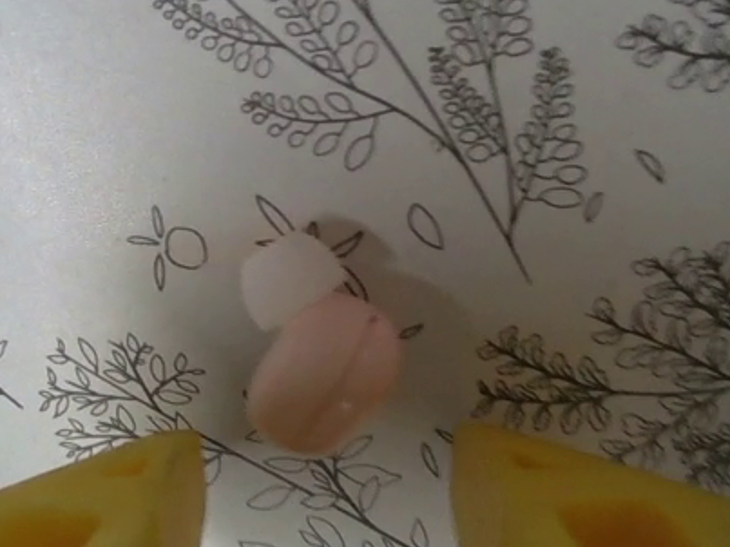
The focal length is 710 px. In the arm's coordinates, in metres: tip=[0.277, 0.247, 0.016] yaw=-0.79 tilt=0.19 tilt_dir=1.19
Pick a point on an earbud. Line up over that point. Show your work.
Earbud: pixel (319, 370)
Going straight down, the gripper lands at: (329, 460)
Error right in the picture ≈ -0.001 m
Error up in the picture ≈ 0.016 m
Picture right, in the arm's axes = (cos(yaw), sin(yaw)) = (cos(-0.79), sin(-0.79)) = (0.704, -0.710)
Picture up, in the arm's axes = (-sin(yaw), cos(yaw)) = (0.710, 0.704)
Move = error right × picture right + error up × picture up = -0.001 × (0.704, -0.710) + 0.016 × (0.710, 0.704) = (0.011, 0.012) m
Goal = tip + move = (0.277, 0.247) + (0.011, 0.012) = (0.288, 0.259) m
Distance to move = √(0.011² + 0.012²) = 0.016 m
Lined up before the move (within 0.02 m)? 0.016 < 0.02, so yes
